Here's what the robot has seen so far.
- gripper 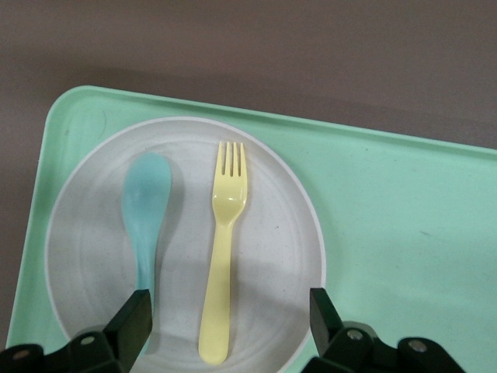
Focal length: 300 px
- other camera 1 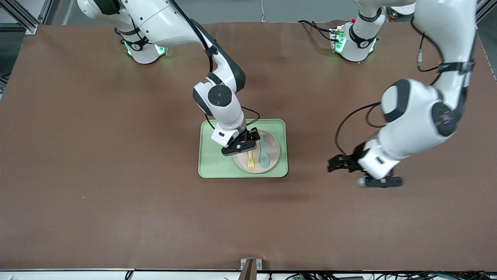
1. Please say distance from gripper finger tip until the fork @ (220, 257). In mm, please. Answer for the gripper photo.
That's about 54 millimetres.
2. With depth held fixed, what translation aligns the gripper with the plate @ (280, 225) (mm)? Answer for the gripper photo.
Move 33 millimetres right and 27 millimetres up to align with the plate @ (280, 225).
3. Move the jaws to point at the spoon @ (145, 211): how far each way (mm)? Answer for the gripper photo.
The offset is 63 millimetres left and 38 millimetres up.
